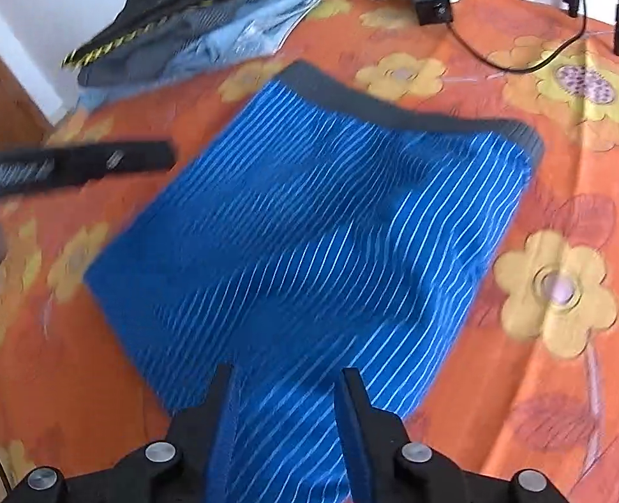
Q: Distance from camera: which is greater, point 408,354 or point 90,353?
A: point 90,353
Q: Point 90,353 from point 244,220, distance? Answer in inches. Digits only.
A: 5.0
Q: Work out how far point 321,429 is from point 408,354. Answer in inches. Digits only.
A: 1.6
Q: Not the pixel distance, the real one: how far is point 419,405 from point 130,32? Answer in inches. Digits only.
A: 16.0
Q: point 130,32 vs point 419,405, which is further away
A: point 130,32
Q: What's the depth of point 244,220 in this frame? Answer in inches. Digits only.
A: 8.9
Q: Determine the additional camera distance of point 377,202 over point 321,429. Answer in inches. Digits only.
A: 2.2
